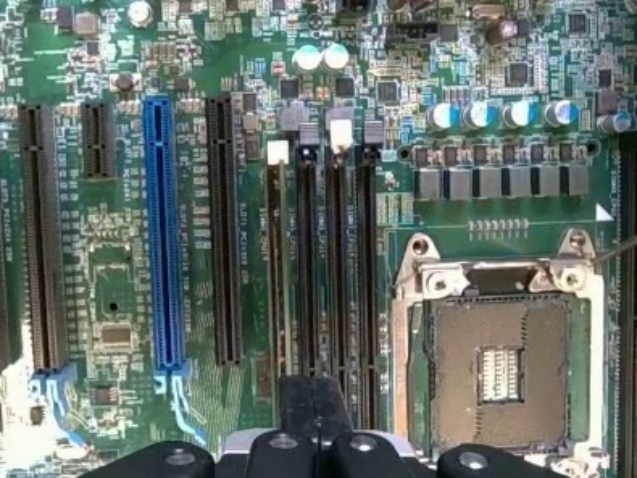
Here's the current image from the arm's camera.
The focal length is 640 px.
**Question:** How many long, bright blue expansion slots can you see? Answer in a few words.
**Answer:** One blue slot

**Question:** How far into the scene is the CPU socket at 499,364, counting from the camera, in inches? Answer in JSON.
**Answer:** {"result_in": 9.3}

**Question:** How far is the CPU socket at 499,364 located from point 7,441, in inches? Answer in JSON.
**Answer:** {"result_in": 7.0}

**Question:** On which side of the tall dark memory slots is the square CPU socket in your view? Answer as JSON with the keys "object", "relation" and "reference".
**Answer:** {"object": "CPU socket", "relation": "right of", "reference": "memory slots"}

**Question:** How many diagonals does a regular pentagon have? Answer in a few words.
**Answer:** Five diagonals

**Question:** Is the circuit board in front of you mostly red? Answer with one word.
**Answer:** No

